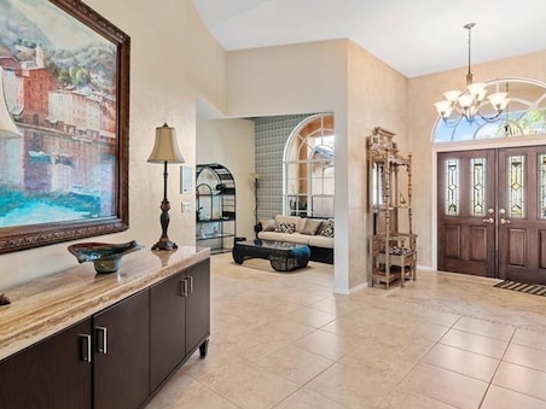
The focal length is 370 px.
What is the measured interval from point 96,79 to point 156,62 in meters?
0.95

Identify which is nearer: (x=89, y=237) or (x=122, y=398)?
(x=122, y=398)

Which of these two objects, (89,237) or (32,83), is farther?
(89,237)

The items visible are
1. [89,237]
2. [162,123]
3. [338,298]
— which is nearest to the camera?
[89,237]

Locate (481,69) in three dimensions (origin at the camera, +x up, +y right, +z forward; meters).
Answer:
(2.11, 3.22, 5.97)

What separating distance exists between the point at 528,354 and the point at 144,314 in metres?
3.17

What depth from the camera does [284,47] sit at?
5.18 meters

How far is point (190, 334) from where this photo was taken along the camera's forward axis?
2.70 meters

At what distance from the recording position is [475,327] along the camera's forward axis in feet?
12.8

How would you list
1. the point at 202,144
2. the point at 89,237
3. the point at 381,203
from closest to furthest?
the point at 89,237
the point at 381,203
the point at 202,144

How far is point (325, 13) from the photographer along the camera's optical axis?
4.31 m

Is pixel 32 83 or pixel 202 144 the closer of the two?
pixel 32 83

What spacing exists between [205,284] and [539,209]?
17.0 feet

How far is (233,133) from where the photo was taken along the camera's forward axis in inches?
368

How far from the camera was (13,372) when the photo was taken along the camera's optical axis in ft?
4.10

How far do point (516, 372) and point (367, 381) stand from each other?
3.83 ft

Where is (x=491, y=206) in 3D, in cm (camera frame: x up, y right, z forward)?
(-3, 339, 606)

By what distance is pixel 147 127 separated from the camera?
10.4 ft

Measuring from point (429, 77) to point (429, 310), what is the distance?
13.1 ft

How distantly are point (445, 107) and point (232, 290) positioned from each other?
365 centimetres

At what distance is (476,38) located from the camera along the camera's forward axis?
503 cm

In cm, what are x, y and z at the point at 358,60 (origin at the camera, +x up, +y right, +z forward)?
(200, 117, 520)

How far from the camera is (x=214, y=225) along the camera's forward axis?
347 inches
